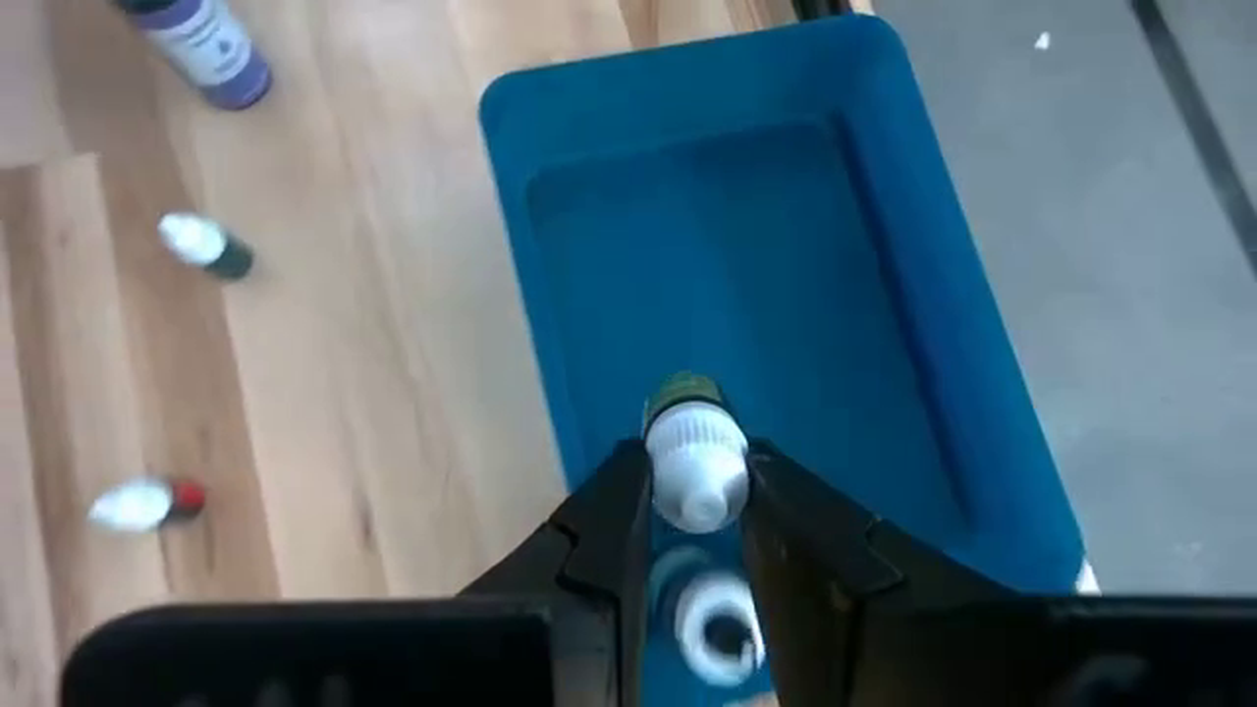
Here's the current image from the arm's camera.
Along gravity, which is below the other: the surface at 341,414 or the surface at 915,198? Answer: The surface at 341,414.
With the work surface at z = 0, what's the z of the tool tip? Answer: 19.0 centimeters.
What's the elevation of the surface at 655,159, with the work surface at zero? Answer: 0.0 centimeters.
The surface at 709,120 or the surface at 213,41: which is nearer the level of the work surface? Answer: The surface at 709,120.
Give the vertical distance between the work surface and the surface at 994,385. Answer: 5.1 centimeters.
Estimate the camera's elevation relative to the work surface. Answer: 29.9 centimeters.
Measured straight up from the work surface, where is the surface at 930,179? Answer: 5.7 centimeters.
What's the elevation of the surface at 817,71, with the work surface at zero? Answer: 4.0 centimeters.
